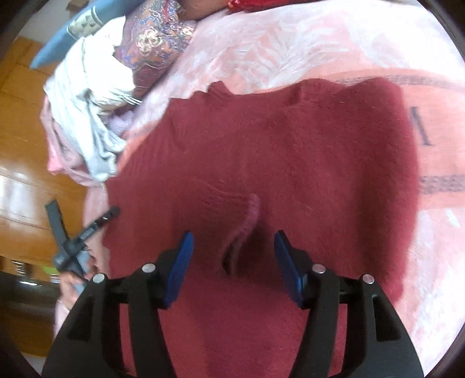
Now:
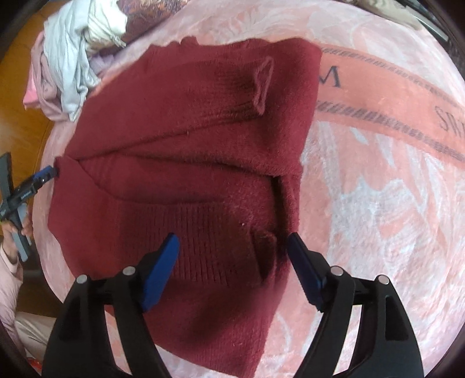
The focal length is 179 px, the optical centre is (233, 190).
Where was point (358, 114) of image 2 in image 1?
[450, 185]
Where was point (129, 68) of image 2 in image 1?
[153, 132]
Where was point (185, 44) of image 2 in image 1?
[214, 95]
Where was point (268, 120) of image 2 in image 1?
[372, 240]
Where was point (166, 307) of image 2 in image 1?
out of view
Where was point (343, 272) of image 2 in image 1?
on the gripper
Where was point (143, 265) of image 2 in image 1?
on the gripper
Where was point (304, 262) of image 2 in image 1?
on the gripper
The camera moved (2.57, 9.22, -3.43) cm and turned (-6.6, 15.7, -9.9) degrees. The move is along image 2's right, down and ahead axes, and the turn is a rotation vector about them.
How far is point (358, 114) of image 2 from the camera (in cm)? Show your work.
Match in image 1: (450, 185)
Lens distortion: too large to triangulate
Depth ~ 13.6 cm
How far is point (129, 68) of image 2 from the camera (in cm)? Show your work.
Match in image 1: (153, 132)
Lens distortion: too large to triangulate
Depth ~ 26.1 cm
